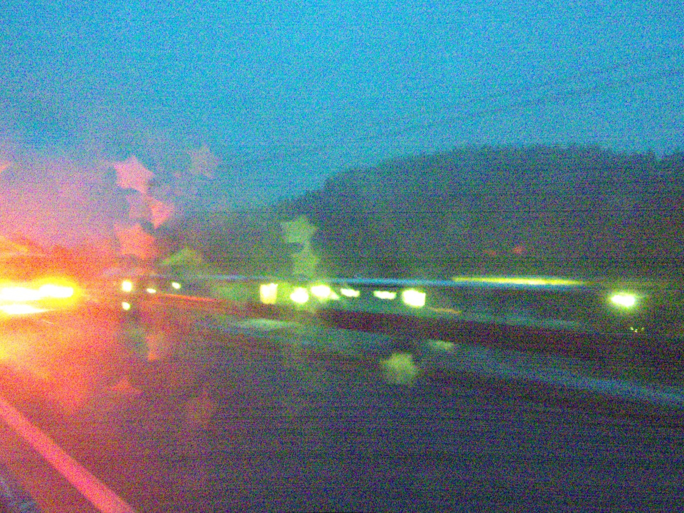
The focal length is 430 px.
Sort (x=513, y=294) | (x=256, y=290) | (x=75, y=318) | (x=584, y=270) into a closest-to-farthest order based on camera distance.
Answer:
1. (x=75, y=318)
2. (x=584, y=270)
3. (x=513, y=294)
4. (x=256, y=290)

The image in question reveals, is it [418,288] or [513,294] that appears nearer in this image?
[513,294]

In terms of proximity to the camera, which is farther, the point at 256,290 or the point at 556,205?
the point at 256,290

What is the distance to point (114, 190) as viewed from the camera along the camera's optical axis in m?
3.48

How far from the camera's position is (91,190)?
361cm

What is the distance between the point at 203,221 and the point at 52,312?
7.74 meters

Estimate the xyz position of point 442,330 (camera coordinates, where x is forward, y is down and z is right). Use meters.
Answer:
(32.91, 5.53, 7.71)

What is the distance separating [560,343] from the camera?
1075 inches

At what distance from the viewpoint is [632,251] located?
706 inches

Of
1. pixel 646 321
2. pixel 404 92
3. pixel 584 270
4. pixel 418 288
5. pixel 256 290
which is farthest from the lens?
pixel 256 290

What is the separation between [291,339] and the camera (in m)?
44.8

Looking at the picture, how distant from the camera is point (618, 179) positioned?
19.0m

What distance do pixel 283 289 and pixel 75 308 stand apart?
139 ft

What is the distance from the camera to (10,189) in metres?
3.36

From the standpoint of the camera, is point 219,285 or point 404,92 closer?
point 404,92

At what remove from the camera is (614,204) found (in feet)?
53.4

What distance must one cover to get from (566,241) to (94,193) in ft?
63.6

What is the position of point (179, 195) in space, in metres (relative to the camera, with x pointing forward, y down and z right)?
(3.34, -0.47, -1.28)

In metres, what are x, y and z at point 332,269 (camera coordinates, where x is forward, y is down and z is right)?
(46.25, 1.35, -1.04)

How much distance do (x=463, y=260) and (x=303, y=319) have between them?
83.1ft

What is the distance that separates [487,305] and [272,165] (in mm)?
30730

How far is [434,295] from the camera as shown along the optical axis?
3365 cm

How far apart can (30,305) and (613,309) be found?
63.9 feet
